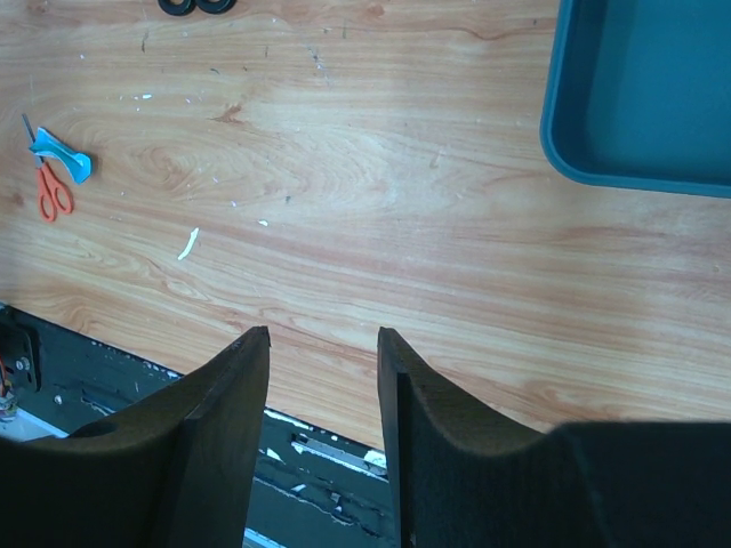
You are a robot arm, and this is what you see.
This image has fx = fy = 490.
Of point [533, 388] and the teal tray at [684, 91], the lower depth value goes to the teal tray at [684, 91].
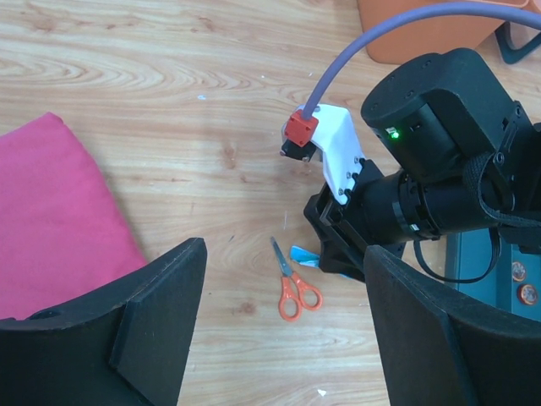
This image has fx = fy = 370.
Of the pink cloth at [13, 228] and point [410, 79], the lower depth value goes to point [410, 79].
